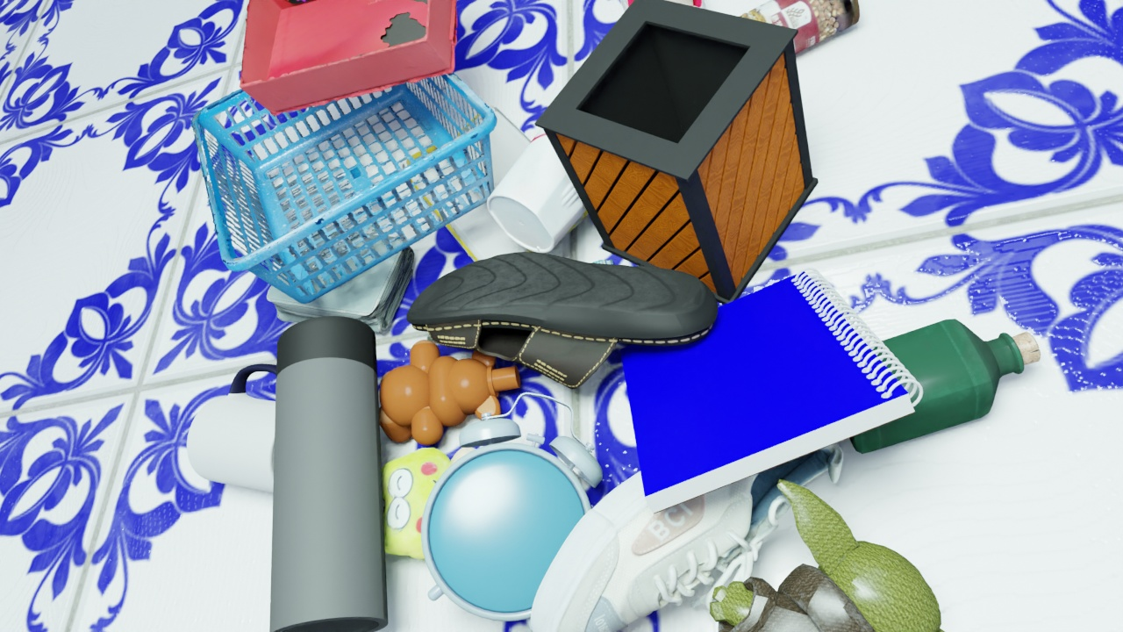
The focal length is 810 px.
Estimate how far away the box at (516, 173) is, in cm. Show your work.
Edges: (541, 134), (492, 256)
Physical size across the line of sight ≈ 13.3 cm
Size in the image = √((541 − 492)² + (256 − 134)²) = 131 px
Depth = focal length × physical size / size in the image = 810 × 13.3 / 131 = 82.2 cm
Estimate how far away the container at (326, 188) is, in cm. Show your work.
Edges: (206, 188), (492, 188)
Physical size across the line of sight ≈ 28.8 cm
Size in the image = 492 − 206 = 286 px
Depth = focal length × physical size / size in the image = 810 × 28.8 / 286 = 81.6 cm
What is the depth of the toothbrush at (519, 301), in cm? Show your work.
Edges: (418, 296), (592, 289)
Physical size across the line of sight ≈ 16.0 cm
Size in the image = √((592 − 418)² + (296 − 289)²) = 174 px
Depth = focal length × physical size / size in the image = 810 × 16.0 / 174 = 74.5 cm
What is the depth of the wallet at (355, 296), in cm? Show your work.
Edges: (268, 301), (414, 259)
Physical size across the line of sight ≈ 15.2 cm
Size in the image = √((414 − 268)² + (301 − 259)²) = 152 px
Depth = focal length × physical size / size in the image = 810 × 15.2 / 152 = 81.0 cm
